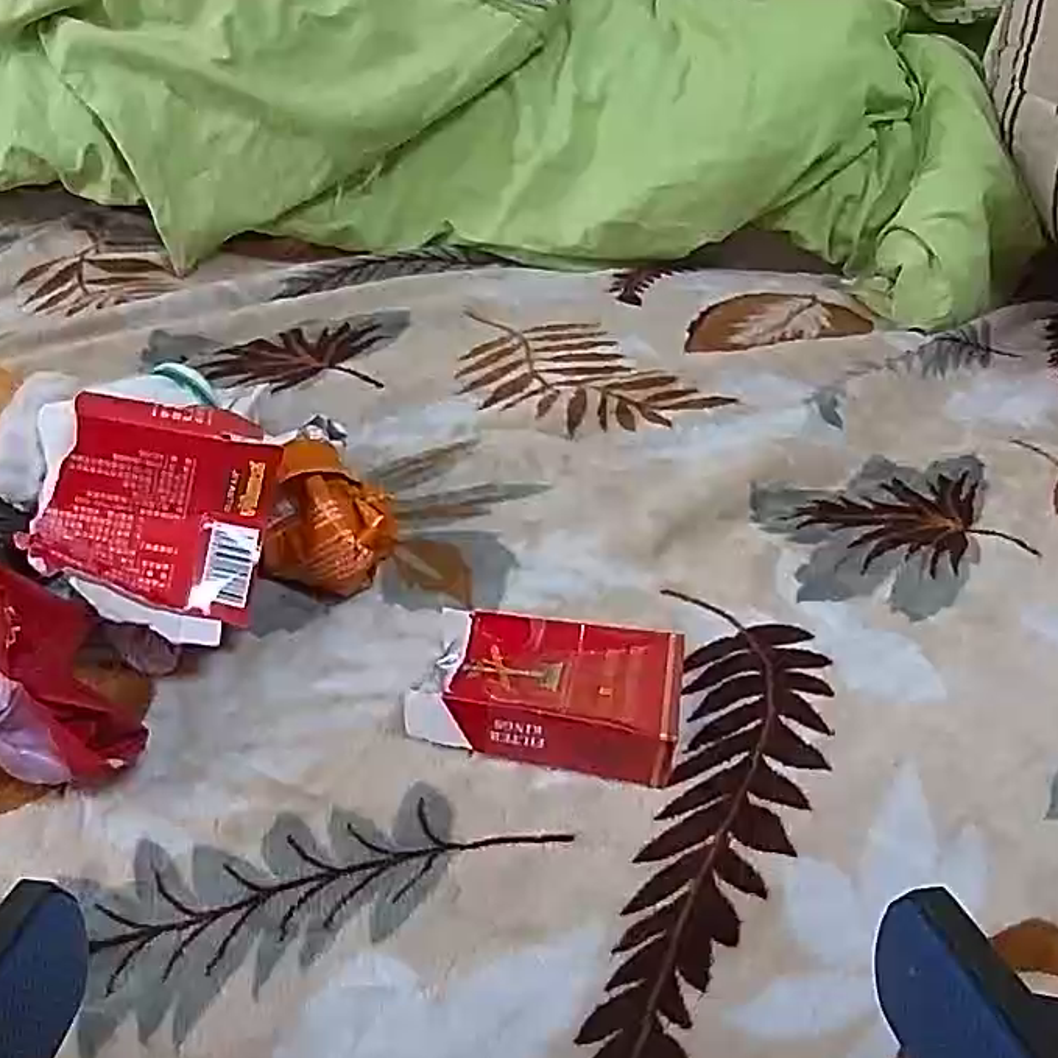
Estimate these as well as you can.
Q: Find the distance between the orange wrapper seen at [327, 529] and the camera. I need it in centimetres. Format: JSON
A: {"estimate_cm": 35.7}
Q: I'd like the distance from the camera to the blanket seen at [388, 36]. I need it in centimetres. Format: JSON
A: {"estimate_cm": 63.5}
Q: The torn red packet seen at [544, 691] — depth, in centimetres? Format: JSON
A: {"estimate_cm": 31.1}
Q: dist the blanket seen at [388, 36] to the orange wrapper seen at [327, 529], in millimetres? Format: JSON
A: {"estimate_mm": 494}
